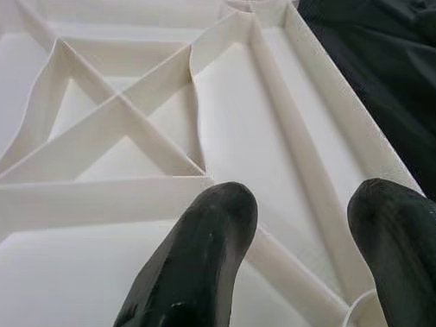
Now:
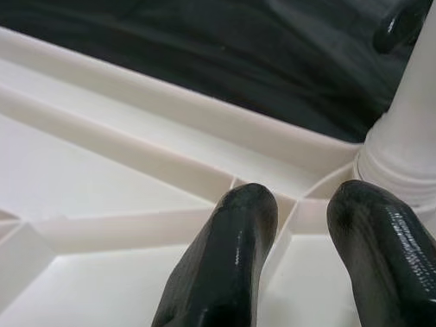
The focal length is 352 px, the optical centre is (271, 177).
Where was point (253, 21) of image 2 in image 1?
[408, 81]
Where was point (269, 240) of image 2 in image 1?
on the gripper
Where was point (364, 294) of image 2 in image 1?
on the gripper
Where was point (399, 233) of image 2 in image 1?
on the gripper
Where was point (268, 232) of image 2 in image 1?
on the gripper
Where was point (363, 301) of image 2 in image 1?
on the gripper
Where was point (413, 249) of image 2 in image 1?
on the gripper
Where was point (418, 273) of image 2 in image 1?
on the gripper
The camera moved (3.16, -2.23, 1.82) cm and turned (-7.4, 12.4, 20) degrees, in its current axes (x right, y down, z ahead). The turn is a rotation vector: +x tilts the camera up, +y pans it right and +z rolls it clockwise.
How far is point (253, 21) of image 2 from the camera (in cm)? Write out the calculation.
Same point in image 1: (408, 81)
Lens distortion: small
Without the rotation = (408, 81) rotated by (7.4, -12.4, -20) degrees = (284, 8)
Parallax in x = 284 - 253 = 31 px
Pixels from centre = 284 - 271 = 13 px
Depth = (focal length * move right - pixels from centre * move ahead) / parallax = (352 * 3.16 - 13 * 1.82) / 31 = (1112.32 - 23.66) / 31 = 1088.66 / 31 = 35.1 cm
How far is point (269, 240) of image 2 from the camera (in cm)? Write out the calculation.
Same point in image 1: it moves with the camera, so can't triangulate
Depth: about 9.2 cm
